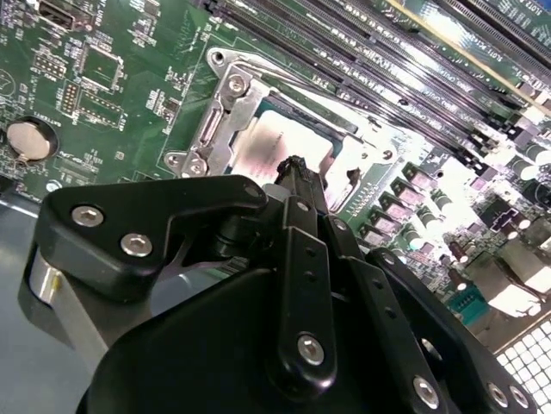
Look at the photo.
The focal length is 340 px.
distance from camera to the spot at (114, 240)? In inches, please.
Looks like 2.7 in.
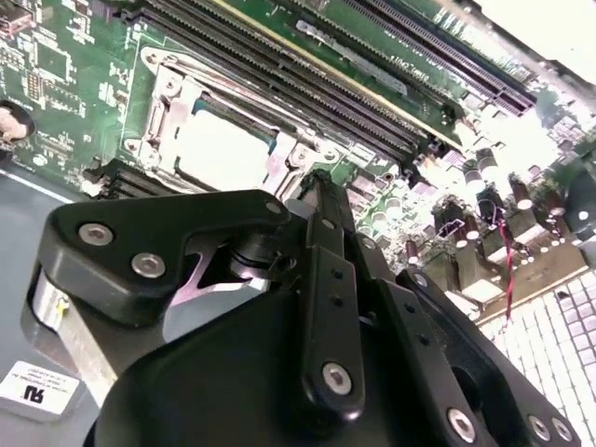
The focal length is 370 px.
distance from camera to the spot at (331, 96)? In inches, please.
Looks like 6.4 in.
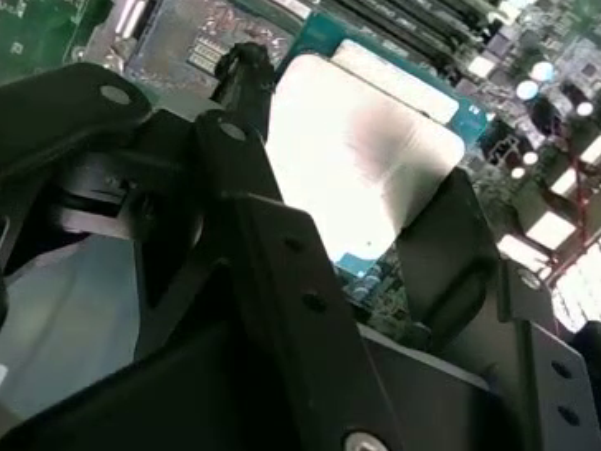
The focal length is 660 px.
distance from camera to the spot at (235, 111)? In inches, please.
Looks like 4.8 in.
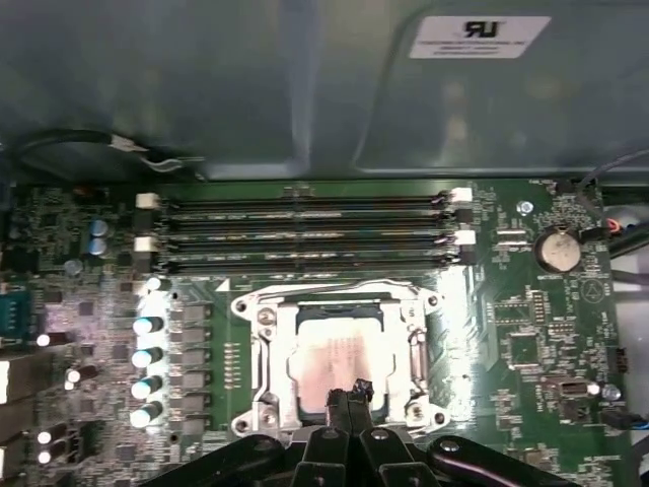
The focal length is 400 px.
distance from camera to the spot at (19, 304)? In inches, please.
Looks like 7.5 in.
